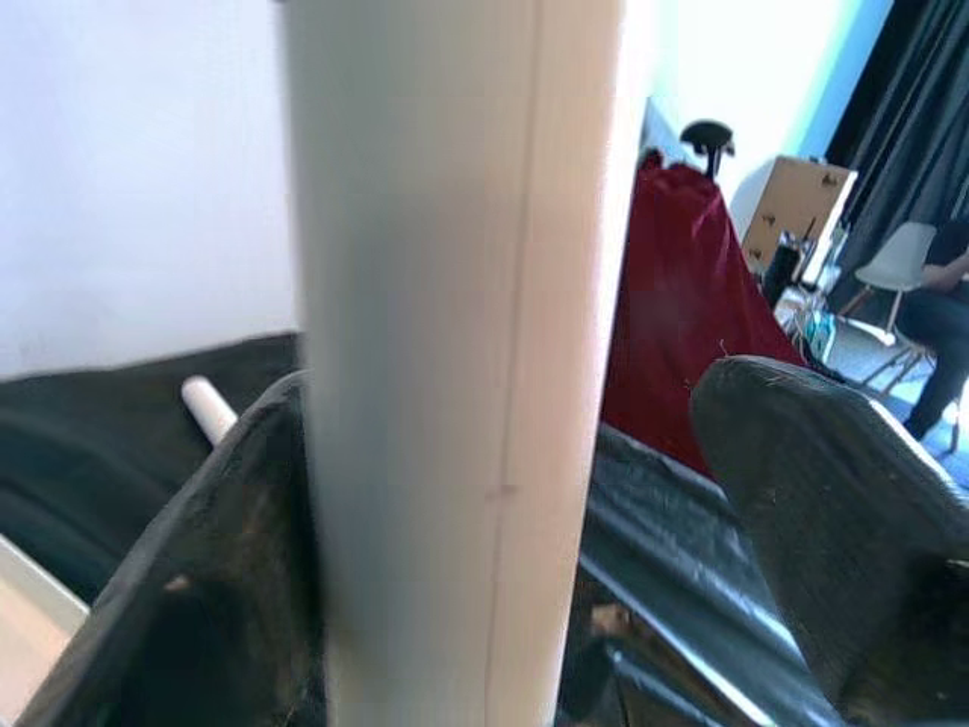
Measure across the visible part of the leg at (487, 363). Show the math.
Actual size ≈ 3.1 cm
Endpoints: (306, 363), (604, 363)
Size in the image = 604 - 306 = 298 px
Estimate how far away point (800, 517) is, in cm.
7.1
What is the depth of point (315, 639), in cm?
7.2
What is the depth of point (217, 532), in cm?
5.8
